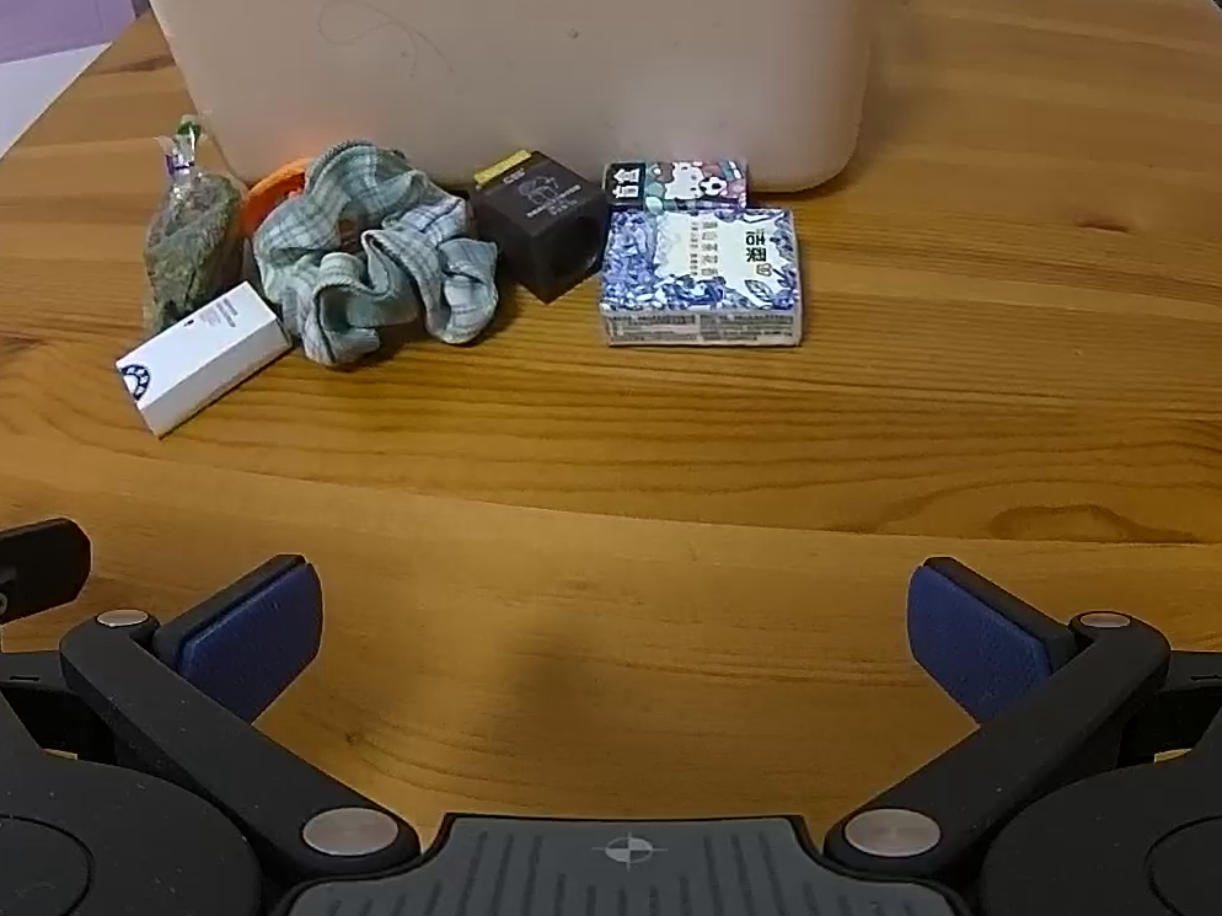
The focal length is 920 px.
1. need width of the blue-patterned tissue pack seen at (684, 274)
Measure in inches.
2.5 inches
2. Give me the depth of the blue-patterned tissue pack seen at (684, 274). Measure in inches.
11.5 inches
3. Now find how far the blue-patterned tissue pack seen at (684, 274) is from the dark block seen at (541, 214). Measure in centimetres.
5.3 centimetres
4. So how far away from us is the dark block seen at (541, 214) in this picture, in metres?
0.304 metres
